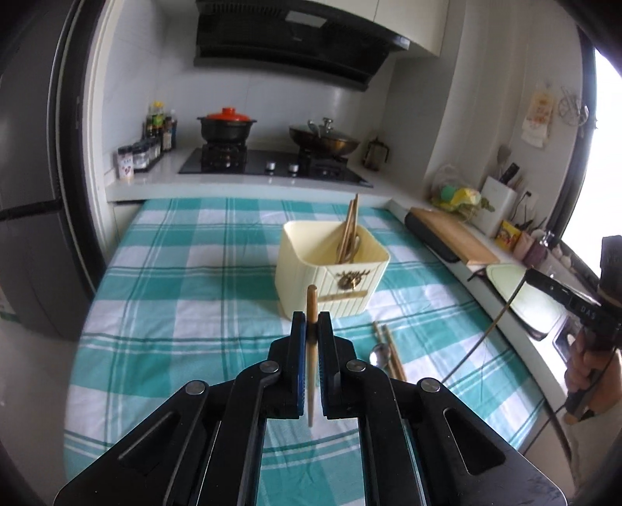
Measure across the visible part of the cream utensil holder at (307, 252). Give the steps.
Actual size: about 18.2 cm
Opposite edges: (276, 268), (385, 269)
Size in the image = sqrt((385 - 276)^2 + (269 - 268)^2) = 109 px
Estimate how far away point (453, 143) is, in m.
0.890
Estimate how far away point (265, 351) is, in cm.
33.5
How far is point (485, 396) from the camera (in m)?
0.300
